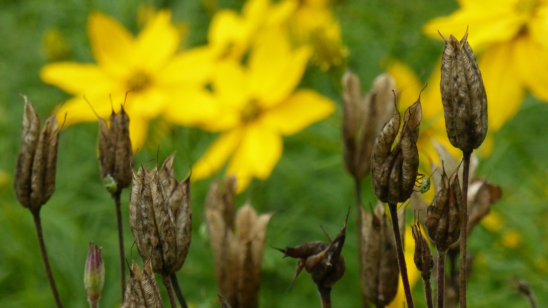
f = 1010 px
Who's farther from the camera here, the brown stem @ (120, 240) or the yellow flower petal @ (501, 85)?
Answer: yellow flower petal
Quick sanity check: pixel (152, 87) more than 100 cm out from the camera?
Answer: No
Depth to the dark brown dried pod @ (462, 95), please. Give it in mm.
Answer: 182
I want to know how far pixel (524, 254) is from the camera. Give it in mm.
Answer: 347
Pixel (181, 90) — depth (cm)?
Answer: 40.3
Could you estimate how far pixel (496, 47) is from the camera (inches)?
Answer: 12.9
